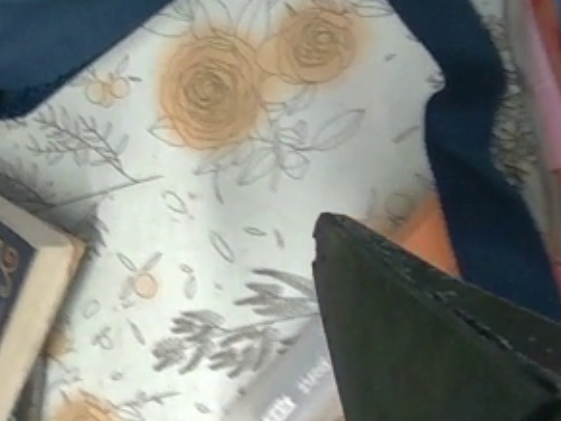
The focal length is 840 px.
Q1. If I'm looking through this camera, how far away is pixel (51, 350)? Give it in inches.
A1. 12.9 inches

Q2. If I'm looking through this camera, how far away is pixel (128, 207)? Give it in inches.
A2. 12.4 inches

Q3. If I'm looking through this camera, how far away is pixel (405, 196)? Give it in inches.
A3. 11.2 inches

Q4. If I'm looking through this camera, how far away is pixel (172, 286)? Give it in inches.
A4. 12.3 inches

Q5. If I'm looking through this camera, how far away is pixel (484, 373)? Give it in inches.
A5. 3.5 inches

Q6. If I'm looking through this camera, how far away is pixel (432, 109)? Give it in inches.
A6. 10.4 inches

